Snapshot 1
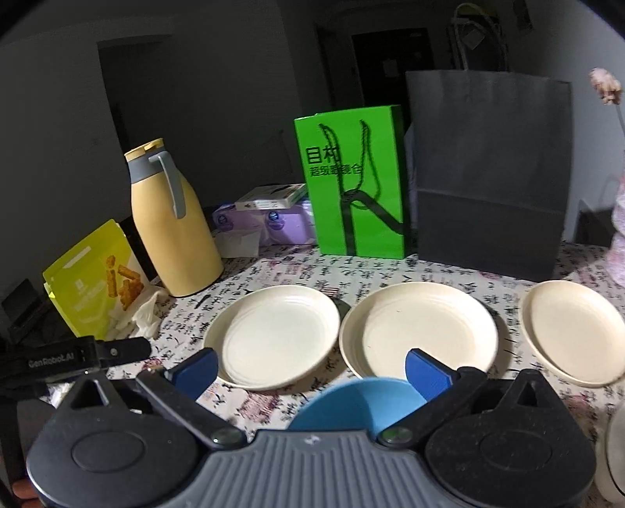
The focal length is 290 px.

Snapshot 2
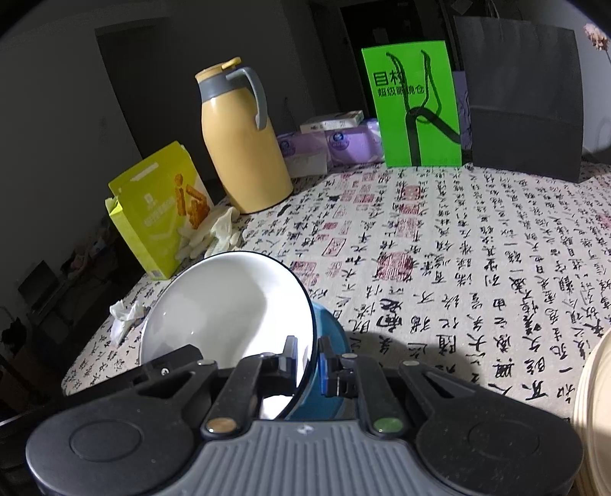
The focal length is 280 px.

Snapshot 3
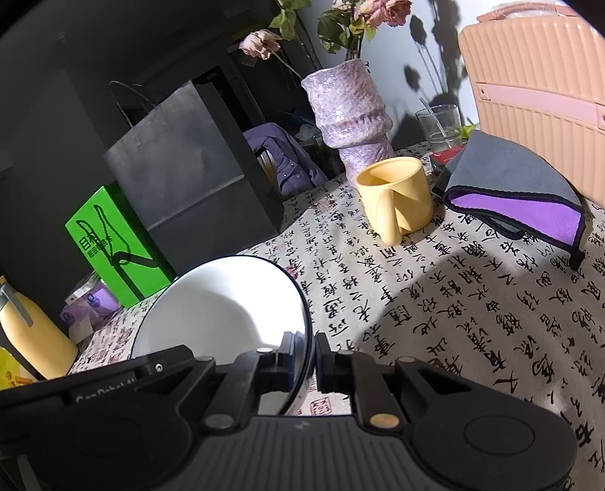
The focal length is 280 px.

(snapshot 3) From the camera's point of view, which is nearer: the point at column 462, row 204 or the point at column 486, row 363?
The point at column 486, row 363 is closer.
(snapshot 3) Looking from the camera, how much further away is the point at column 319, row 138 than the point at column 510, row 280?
The gap is 166.0 cm.
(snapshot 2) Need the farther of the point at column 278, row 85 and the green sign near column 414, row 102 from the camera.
Farther: the point at column 278, row 85
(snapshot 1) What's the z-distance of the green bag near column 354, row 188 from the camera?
50.3 cm from the camera.
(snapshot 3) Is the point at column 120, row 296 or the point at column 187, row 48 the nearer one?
Pretty sure it's the point at column 120, row 296.
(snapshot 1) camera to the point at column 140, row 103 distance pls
Its depth is about 262.5 cm.
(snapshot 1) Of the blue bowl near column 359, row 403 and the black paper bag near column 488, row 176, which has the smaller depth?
Should be the blue bowl.
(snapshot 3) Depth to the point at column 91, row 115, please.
The depth is 198.8 cm.
